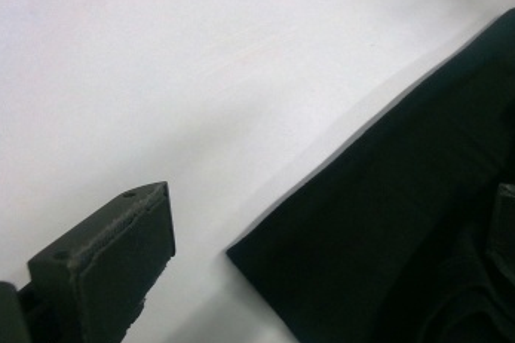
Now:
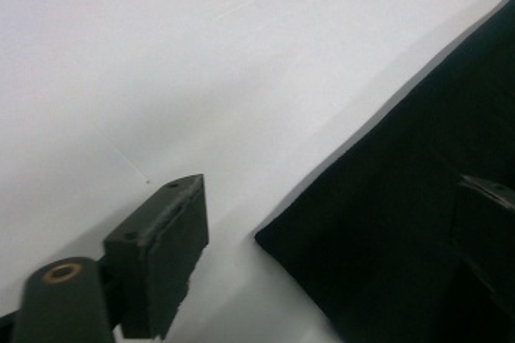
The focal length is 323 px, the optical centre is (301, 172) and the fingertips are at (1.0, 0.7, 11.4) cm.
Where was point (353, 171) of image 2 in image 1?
[310, 200]
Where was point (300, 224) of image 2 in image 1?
[264, 243]
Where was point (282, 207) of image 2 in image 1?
[250, 228]
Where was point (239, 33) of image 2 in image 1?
[221, 85]
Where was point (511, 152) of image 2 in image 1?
[457, 181]
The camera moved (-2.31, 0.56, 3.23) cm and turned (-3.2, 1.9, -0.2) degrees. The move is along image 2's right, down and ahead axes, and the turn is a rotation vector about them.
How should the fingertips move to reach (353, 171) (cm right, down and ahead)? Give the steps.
Same point in image 1: (310, 200)
Lens distortion: small
Without the rotation = (310, 200) rotated by (3.2, -1.9, 0.2) degrees = (299, 182)
Shift in x = 299 - 353 = -54 px
Pixels from centre = 299 - 301 = -2 px
Depth = (focal length · move right - pixels from centre · move ahead) / shift = (323 · (-2.31) - (-2) · 3.23) / (-54) = (-746.13 - (-6.46)) / (-54) = -739.67 / (-54) = 13.7 cm
Right of the camera = (x - centre x) · depth / focal length = (353 - 301) · 13.7 / 323 = 2.2 cm
Down from the camera = (y - centre y) · depth / focal length = (171 - 172) · 13.7 / 323 = 0.0 cm
From the fingertips = (right, down, depth) - fingertips = (2.2, 0.0, 13.7) - (1.0, 0.7, 11.4) = (1.2, -0.7, 2.3) cm
Between the fingers? no
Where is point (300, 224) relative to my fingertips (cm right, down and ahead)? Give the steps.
Same point in image 1: (264, 243)
Lens distortion: small
Without the rotation = (264, 243) rotated by (3.2, -1.9, 0.2) degrees = (253, 224)
Shift in x = 253 - 300 = -47 px
Pixels from centre = 253 - 301 = -48 px
Depth = (focal length · move right - pixels from centre · move ahead) / shift = (323 · (-2.31) - (-48) · 3.23) / (-47) = (-746.13 - (-155.04)) / (-47) = -591.09 / (-47) = 12.6 cm
Right of the camera = (x - centre x) · depth / focal length = (300 - 301) · 12.6 / 323 = 0.0 cm
Down from the camera = (y - centre y) · depth / focal length = (224 - 172) · 12.6 / 323 = 2.0 cm
From the fingertips = (right, down, depth) - fingertips = (0.0, 2.0, 12.6) - (1.0, 0.7, 11.4) = (-1.0, 1.3, 1.2) cm
Between the fingers? maybe
